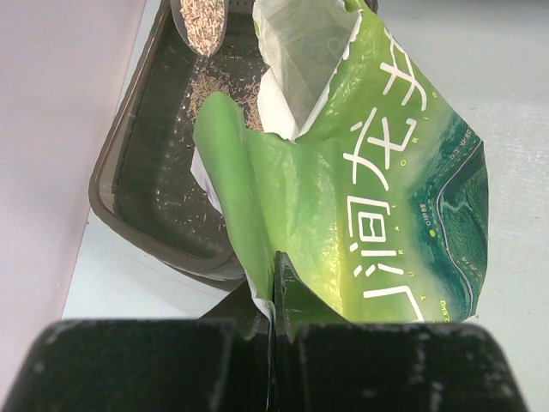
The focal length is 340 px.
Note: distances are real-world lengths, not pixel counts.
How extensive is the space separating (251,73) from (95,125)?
27.5cm

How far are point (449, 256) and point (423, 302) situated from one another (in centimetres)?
4.5

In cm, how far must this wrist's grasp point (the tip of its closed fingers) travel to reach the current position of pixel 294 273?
3.8

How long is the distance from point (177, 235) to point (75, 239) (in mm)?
222

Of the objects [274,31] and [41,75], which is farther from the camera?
[41,75]

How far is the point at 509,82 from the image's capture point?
0.313m

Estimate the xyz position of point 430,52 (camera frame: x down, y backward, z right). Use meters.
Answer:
(-0.161, -0.343, 0.158)

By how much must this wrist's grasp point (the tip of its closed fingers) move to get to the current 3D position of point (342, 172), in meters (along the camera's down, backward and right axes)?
(-0.037, -0.029, 0.037)

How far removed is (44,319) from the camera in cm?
54.2

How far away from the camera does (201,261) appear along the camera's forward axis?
0.311 metres

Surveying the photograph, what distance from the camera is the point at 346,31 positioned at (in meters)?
0.159

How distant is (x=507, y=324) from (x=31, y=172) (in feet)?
1.952

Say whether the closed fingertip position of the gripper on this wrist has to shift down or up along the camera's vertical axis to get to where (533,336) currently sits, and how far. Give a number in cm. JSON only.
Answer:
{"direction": "down", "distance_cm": 9.5}

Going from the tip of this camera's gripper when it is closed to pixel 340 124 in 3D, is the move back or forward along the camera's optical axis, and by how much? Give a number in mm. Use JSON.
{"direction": "forward", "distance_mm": 21}

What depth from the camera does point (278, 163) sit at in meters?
0.149

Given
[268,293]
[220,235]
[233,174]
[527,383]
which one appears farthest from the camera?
[220,235]

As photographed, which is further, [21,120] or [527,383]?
[21,120]

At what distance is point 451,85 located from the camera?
333 mm

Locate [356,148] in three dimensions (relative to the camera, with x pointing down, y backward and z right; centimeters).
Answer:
(-3.3, -18.0, 4.2)

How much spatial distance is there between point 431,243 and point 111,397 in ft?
0.680

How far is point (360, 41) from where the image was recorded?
153 millimetres

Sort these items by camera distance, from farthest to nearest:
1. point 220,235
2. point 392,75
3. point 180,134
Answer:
1. point 180,134
2. point 220,235
3. point 392,75

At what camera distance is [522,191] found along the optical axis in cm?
30.3

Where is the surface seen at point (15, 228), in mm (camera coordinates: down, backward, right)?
(28, -464, -367)

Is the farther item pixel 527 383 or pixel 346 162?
pixel 527 383

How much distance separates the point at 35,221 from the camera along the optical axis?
0.485 m

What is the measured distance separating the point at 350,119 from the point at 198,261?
0.202 meters
